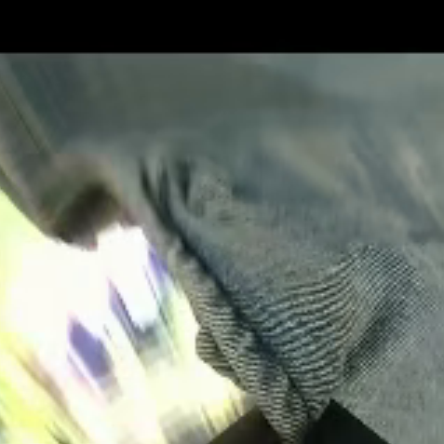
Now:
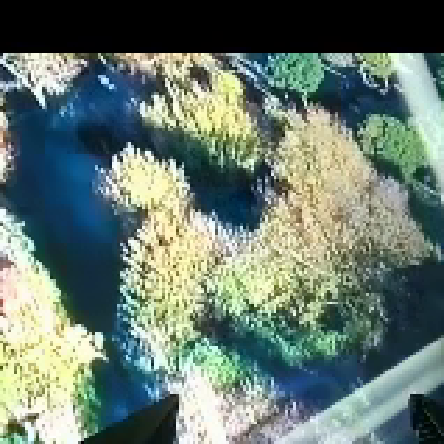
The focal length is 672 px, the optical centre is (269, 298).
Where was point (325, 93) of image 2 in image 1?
out of view
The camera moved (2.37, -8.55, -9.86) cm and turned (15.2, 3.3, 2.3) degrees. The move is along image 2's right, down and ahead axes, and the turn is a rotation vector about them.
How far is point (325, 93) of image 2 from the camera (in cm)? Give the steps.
Same point in image 1: out of view, so can't triangulate
Depth by eye ≈ 42.5 cm
